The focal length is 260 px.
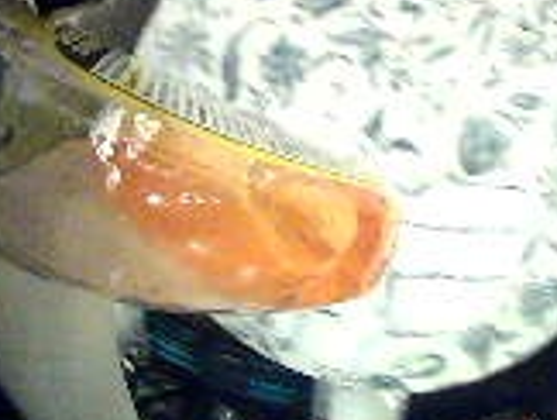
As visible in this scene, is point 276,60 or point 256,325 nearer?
point 276,60

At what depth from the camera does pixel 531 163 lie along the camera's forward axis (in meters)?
0.220

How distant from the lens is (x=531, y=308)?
24.2 centimetres

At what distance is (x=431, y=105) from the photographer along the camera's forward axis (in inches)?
10.11

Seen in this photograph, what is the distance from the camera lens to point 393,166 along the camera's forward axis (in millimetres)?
253

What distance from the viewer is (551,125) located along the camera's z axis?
0.200 m

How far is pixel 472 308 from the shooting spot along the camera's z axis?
22.2 cm

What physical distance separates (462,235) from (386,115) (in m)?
0.170

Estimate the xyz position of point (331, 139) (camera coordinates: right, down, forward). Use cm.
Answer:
(5.4, -7.4, 26.9)

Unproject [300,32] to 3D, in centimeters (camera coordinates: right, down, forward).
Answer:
(1.3, -23.2, 30.1)

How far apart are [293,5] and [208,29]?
0.451 ft

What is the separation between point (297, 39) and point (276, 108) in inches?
3.94

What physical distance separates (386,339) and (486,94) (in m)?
0.308

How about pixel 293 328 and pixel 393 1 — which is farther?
pixel 393 1

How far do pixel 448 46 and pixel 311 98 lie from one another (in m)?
0.201

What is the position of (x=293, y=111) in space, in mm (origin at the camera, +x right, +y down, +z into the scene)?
(14, -118, 310)

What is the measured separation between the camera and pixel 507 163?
0.232 m

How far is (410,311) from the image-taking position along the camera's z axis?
0.212m

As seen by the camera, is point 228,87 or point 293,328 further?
point 228,87

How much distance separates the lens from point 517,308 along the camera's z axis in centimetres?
24.9

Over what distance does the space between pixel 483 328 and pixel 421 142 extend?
0.864ft
